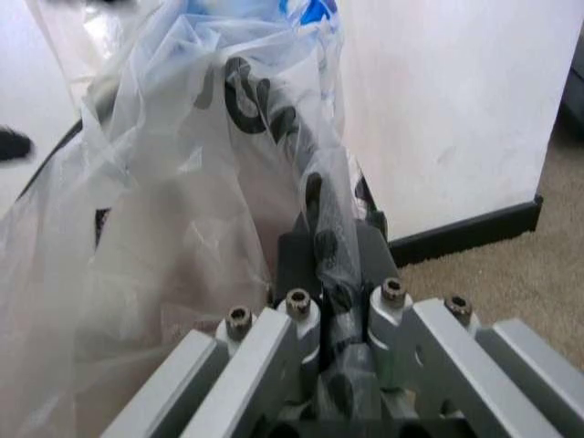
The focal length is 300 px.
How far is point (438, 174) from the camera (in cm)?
47.2
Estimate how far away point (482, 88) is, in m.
0.419
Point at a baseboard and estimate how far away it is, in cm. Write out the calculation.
Position in the image: (504, 224)
Edge pixels: (465, 220), (473, 247)
Size in the image = sqrt((473 - 465)^2 + (247 - 220)^2) = 28 px
Physical size ≈ 4.8 cm
Distance from the camera = focal length * physical size / size in the image = 300 * 4.8 / 28 = 51.4 cm
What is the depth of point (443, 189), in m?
0.486
